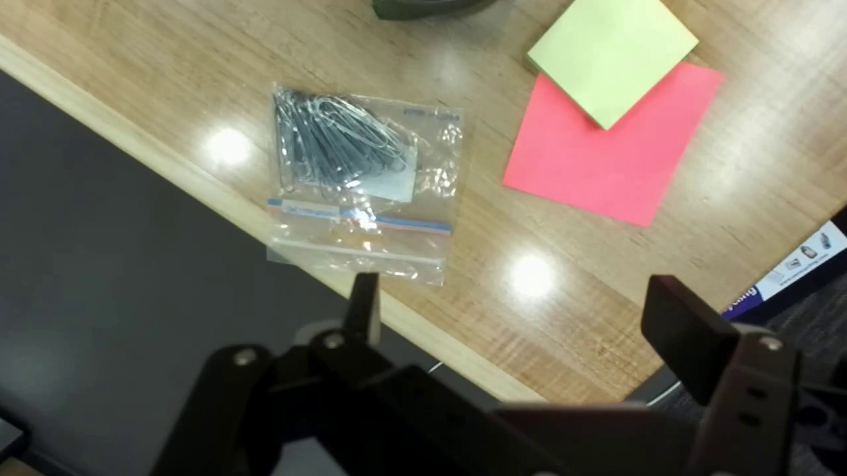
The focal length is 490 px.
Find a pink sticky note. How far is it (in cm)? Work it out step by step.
Position in the image: (595, 169)
Endpoints: (530, 102), (683, 151)
Size in the image = √((683 - 530)² + (151 - 102)²) = 161 px
Real size ≈ 7.6 cm
Depth = focal length · real size / size in the image = 490 · 7.6 / 161 = 23.1 cm
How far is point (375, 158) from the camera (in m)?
0.257
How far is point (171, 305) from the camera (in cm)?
155.7
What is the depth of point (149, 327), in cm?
160.6
